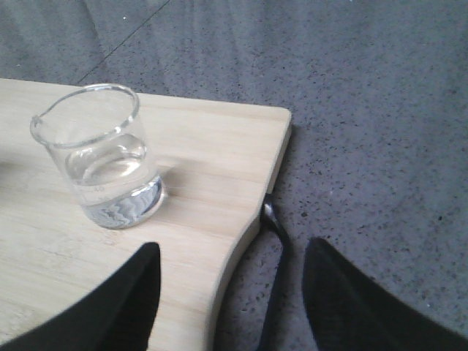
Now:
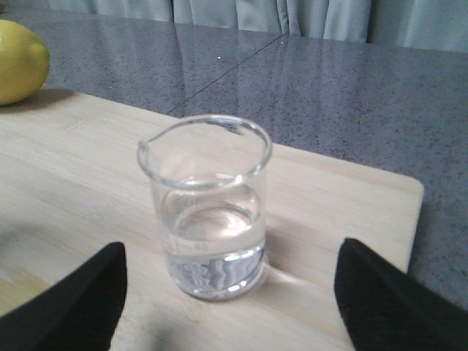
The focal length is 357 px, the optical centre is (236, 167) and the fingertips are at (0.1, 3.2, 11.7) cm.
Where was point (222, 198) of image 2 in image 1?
[116, 149]
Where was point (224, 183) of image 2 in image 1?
[109, 136]
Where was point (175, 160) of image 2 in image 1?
[67, 127]
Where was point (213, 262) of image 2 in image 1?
[121, 199]
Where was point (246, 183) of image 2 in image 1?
[127, 132]
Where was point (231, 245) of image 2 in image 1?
[125, 182]
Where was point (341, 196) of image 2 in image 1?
[226, 132]
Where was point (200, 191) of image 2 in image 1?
[91, 146]
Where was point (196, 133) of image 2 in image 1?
[80, 102]
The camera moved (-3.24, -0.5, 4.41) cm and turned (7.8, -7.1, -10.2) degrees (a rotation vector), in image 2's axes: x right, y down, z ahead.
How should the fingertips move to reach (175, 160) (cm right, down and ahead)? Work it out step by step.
Same point in image 1: (67, 127)
Lens distortion: small
With the camera's turn undone = (67, 127) rotated by (-7.8, 7.1, 10.2) degrees = (125, 153)
Parallax in x = 125 - 175 = -50 px
Pixels from centre = 125 - 236 = -111 px
Depth = (focal length * move right - pixels from centre * move ahead) / parallax = (357 * (-3.24) - (-111) * 4.41) / (-50) = (-1156.68 - (-489.51)) / (-50) = -667.17 / (-50) = 13.3 cm
Right of the camera = (x - centre x) * depth / focal length = (175 - 236) * 13.3 / 357 = -2.3 cm
Down from the camera = (y - centre y) * depth / focal length = (160 - 167) * 13.3 / 357 = -0.3 cm
From the fingertips = (right, down, depth) - fingertips = (-2.3, -0.3, 13.3) - (0.1, 3.2, 11.7) = (-2.4, -3.5, 1.6) cm
If I closed now, would that point be between the fingertips? no
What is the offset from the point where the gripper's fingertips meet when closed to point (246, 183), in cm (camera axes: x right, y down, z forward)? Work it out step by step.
Same point in image 1: (127, 132)
Lens distortion: small
With the camera's turn undone = (127, 132) rotated by (-7.8, 7.1, 10.2) degrees = (178, 167)
Parallax in x = 178 - 246 = -68 px
Pixels from centre = 178 - 236 = -58 px
Depth = (focal length * move right - pixels from centre * move ahead) / parallax = (357 * (-3.24) - (-58) * 4.41) / (-68) = (-1156.68 - (-255.78)) / (-68) = -900.9 / (-68) = 13.2 cm
Right of the camera = (x - centre x) * depth / focal length = (246 - 236) * 13.2 / 357 = 0.4 cm
Down from the camera = (y - centre y) * depth / focal length = (183 - 167) * 13.2 / 357 = 0.6 cm
From the fingertips = (right, down, depth) - fingertips = (0.4, 0.6, 13.2) - (0.1, 3.2, 11.7) = (0.3, -2.6, 1.5) cm
If I closed now, would that point be between the fingertips? no
